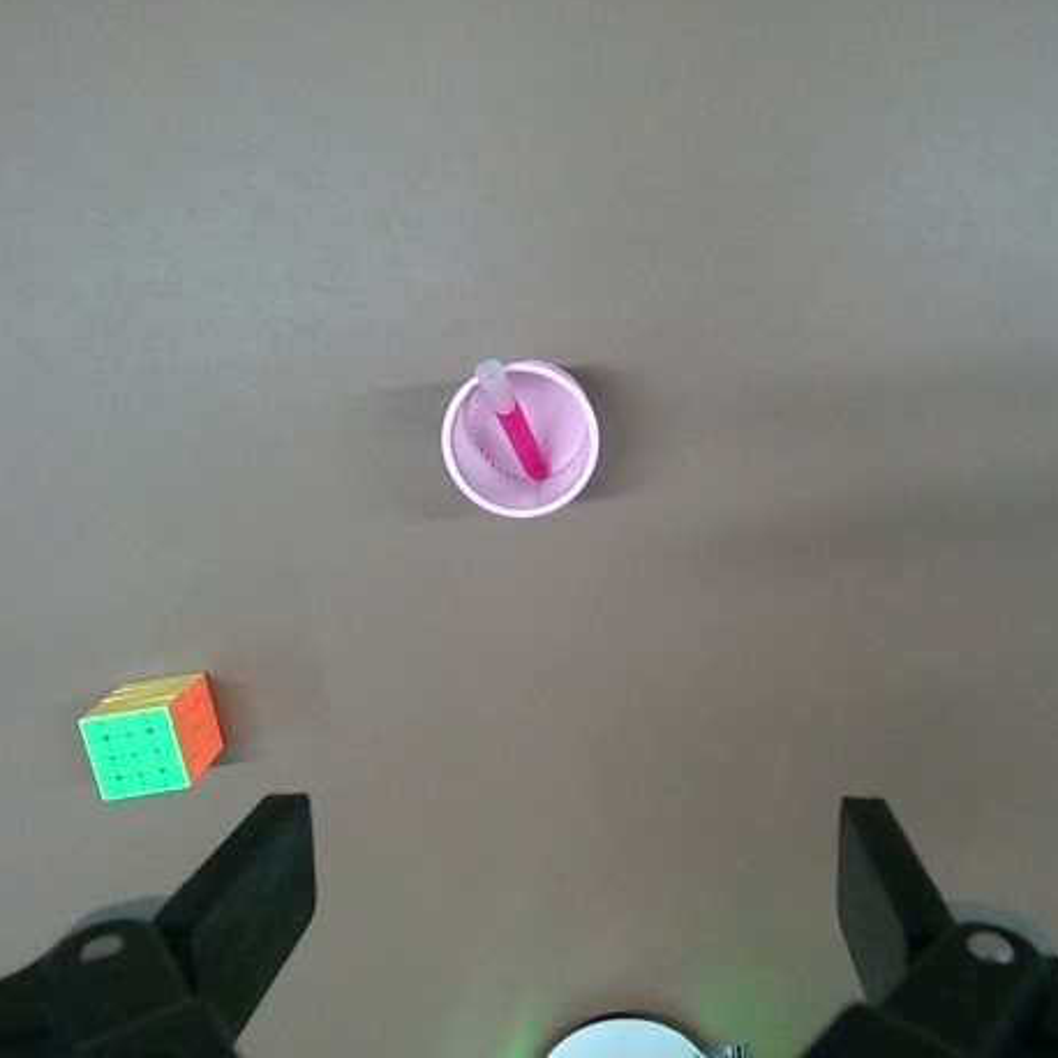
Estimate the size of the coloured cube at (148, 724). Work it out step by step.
Real size: about 8.0 cm
Opposite edges: (138, 682), (166, 792)
Apparent size = sqrt((166 - 138)^2 + (792 - 682)^2) = 114 px
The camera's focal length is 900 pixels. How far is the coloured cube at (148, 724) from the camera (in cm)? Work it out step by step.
Distance from the camera = focal length * real size / apparent size = 900 * 8.0 / 114 = 63.2 cm
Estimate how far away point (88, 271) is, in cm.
57.9
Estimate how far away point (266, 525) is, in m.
0.619
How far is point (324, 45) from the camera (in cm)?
55.6
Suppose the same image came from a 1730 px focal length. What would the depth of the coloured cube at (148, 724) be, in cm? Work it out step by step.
Distance from the camera = focal length * real size / apparent size = 1730 * 8.0 / 114 = 121.4 cm
